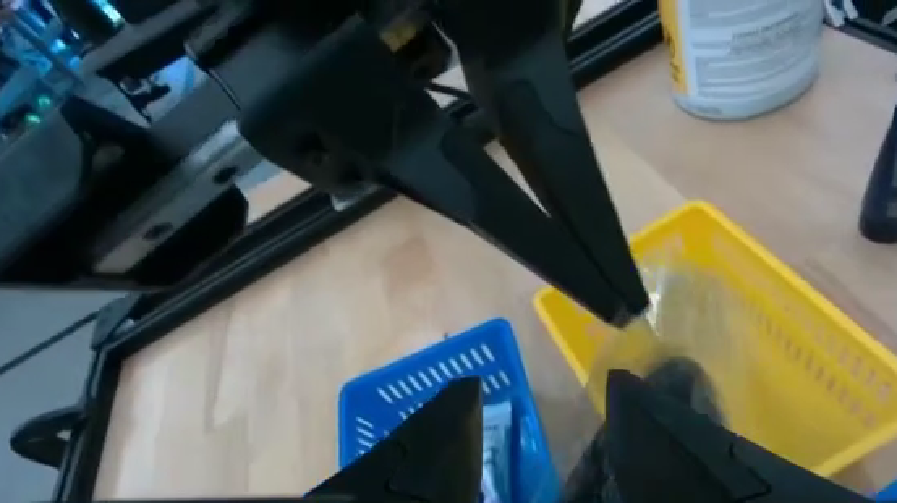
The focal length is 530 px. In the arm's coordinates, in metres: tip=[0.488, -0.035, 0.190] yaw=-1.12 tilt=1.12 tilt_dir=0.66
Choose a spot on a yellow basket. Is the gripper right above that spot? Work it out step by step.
Yellow basket: pixel (834, 398)
Where the gripper would land: below the image
Offset right in the image ≈ 0.093 m
Offset up in the image ≈ 0.073 m
Image right, in the arm's axes = (cos(yaw), sin(yaw)) = (cos(-1.12), sin(-1.12)) = (0.436, -0.900)
Image up, in the arm's axes = (-sin(yaw), cos(yaw)) = (0.900, 0.436)
Move = offset right × image right + offset up × image up = 0.093 × (0.436, -0.900) + 0.073 × (0.900, 0.436) = (0.106, -0.052) m
Goal = tip + move = (0.488, -0.035) + (0.106, -0.052) = (0.594, -0.087) m
Length of the move = √(0.106² + (-0.052)²) = 0.118 m
Lined up (within 0.02 m)? 0.118 ≥ 0.02, so no
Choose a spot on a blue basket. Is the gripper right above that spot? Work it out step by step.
Blue basket: pixel (384, 395)
Where the gripper would land: below the image
Offset right in the image ≈ -0.143 m
Offset up in the image ≈ 0.110 m
Image right, in the arm's axes = (cos(yaw), sin(yaw)) = (cos(-1.12), sin(-1.12)) = (0.436, -0.900)
Image up, in the arm's axes = (-sin(yaw), cos(yaw)) = (0.900, 0.436)
Move = offset right × image right + offset up × image up = -0.143 × (0.436, -0.900) + 0.110 × (0.900, 0.436) = (0.037, 0.177) m
Goal = tip + move = (0.488, -0.035) + (0.037, 0.177) = (0.525, 0.142) m
Length of the move = √(0.037² + 0.177²) = 0.181 m
Lined up (within 0.02 m)? 0.181 ≥ 0.02, so no
